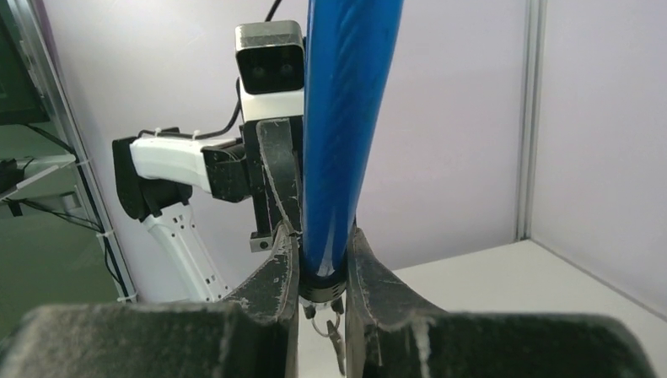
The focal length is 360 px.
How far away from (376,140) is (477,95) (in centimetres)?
26.9

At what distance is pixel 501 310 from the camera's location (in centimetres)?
72.5

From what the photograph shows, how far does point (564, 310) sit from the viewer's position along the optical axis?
705 millimetres

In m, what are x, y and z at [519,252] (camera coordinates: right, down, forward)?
(0.466, 0.160, 0.911)

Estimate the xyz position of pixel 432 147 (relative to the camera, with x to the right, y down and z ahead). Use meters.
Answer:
(0.241, -0.102, 0.894)

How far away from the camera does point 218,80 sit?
28.99 inches

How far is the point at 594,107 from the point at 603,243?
11.42 inches

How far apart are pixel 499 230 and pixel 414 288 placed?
35.7cm

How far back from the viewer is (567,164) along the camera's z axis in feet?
2.738

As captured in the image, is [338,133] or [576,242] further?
[576,242]

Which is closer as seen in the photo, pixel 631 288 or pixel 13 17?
pixel 13 17

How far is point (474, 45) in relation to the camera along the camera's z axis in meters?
0.834

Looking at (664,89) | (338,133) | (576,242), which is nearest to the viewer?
(338,133)

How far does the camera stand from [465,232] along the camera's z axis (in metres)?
0.994

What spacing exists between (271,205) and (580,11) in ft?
2.694

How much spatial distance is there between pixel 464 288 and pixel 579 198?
0.333 metres

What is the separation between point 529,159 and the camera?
3.071 feet

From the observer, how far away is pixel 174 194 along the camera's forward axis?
1.780ft

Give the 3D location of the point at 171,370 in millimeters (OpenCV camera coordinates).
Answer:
(-14, 16, 31)

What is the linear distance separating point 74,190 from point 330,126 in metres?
0.843

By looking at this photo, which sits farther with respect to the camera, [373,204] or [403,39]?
[373,204]

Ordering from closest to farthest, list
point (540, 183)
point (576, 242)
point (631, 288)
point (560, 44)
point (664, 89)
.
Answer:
point (664, 89) → point (631, 288) → point (560, 44) → point (576, 242) → point (540, 183)

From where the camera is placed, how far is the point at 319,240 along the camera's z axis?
0.313ft
